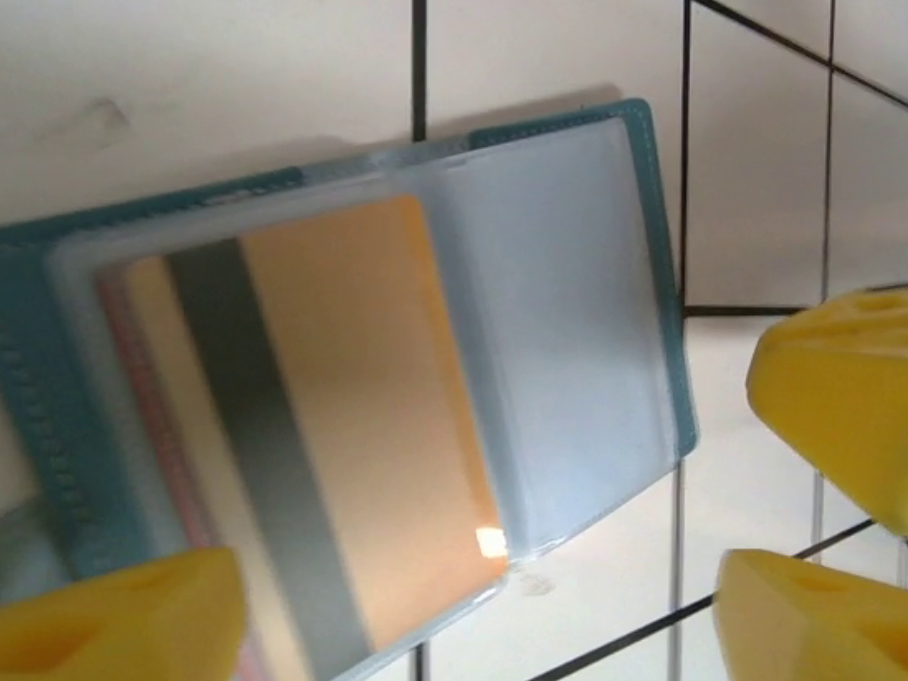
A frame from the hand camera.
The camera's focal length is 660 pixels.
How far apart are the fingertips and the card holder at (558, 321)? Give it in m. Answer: 0.077 metres
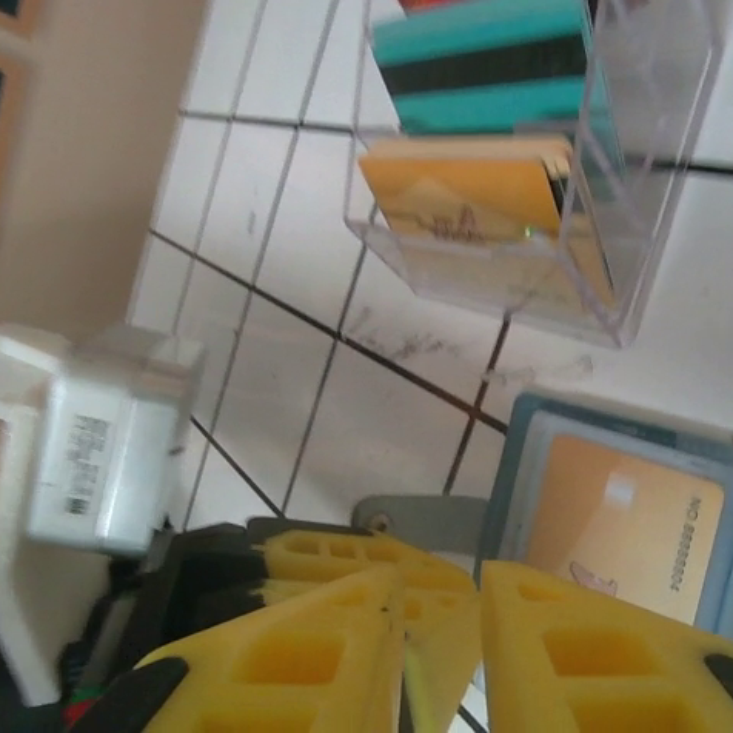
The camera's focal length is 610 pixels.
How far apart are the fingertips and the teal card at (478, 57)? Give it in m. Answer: 0.151 metres
